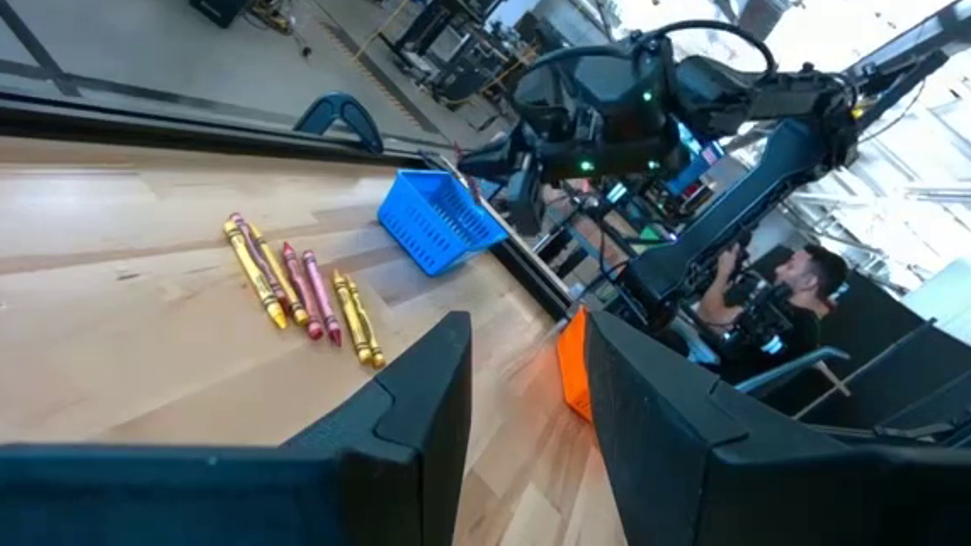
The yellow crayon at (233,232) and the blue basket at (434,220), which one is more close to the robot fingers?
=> The yellow crayon.
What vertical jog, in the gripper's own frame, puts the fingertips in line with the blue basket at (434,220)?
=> 109 millimetres down.
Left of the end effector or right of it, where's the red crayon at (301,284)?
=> Left.
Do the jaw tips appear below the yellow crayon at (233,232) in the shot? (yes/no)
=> Yes.
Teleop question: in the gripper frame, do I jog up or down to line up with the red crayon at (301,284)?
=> Down.
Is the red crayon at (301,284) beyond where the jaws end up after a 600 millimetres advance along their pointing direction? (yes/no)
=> No.
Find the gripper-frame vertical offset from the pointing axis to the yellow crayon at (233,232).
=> 66 millimetres down.
